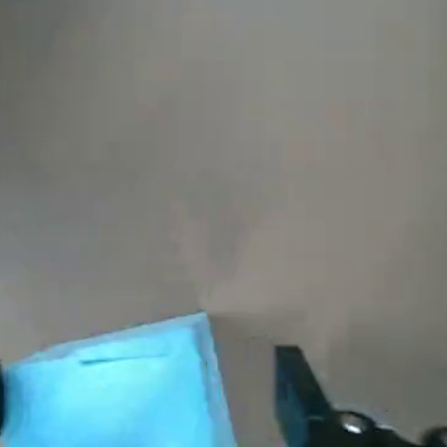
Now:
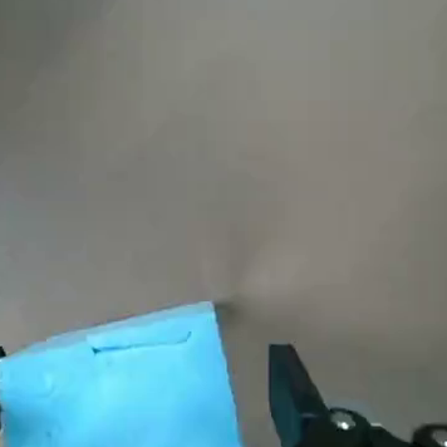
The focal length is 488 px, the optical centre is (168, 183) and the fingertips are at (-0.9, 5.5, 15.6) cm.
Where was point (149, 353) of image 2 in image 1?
[135, 366]
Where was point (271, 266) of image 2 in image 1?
[260, 275]
